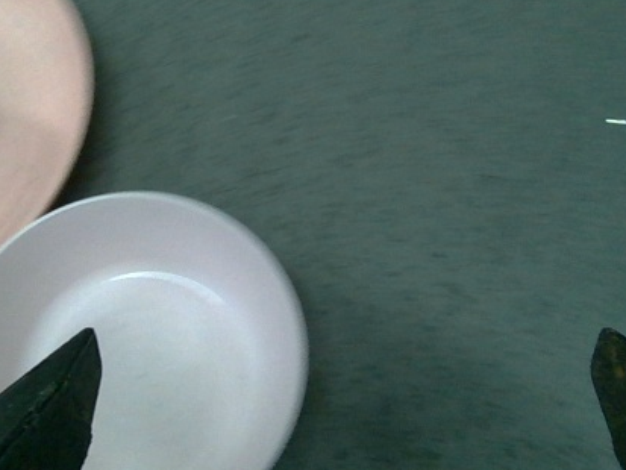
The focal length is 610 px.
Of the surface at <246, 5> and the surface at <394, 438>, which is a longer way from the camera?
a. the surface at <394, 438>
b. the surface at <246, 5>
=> b
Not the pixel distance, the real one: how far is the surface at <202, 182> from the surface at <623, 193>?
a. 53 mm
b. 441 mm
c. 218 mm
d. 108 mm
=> c
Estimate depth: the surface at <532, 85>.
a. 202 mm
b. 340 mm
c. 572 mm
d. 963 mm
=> b
